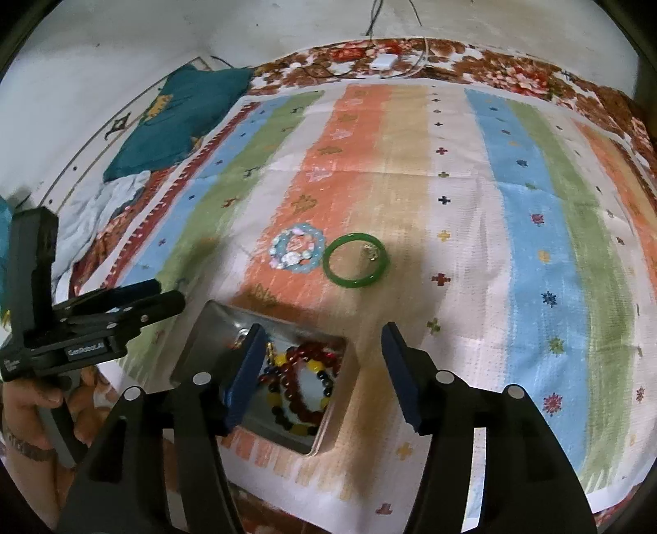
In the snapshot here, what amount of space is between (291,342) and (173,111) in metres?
0.882

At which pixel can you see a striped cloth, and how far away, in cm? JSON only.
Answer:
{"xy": [513, 246], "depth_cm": 23.9}

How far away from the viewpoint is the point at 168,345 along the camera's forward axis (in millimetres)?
276

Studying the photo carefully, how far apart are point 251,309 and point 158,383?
0.552ft

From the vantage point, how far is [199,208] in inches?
16.72

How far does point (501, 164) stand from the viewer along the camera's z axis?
1.012 ft

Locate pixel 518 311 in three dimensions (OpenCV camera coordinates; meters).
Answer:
(0.196, 0.043, 0.203)

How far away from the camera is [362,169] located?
0.370 m

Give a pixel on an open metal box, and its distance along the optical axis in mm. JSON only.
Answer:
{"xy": [197, 341], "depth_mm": 207}

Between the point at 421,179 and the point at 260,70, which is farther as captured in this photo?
the point at 260,70

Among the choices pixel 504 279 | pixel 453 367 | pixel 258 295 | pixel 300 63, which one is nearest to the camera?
pixel 453 367

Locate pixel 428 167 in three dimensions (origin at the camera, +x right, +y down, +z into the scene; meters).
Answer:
(0.153, -0.154, 0.340)

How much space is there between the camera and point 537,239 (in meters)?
0.238

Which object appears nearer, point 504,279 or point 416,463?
point 416,463

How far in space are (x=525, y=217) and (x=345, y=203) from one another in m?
0.254

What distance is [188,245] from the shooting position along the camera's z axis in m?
0.375

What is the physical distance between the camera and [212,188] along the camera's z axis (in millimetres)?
450

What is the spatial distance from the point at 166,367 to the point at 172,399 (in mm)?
261

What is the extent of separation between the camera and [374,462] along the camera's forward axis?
16.2 centimetres
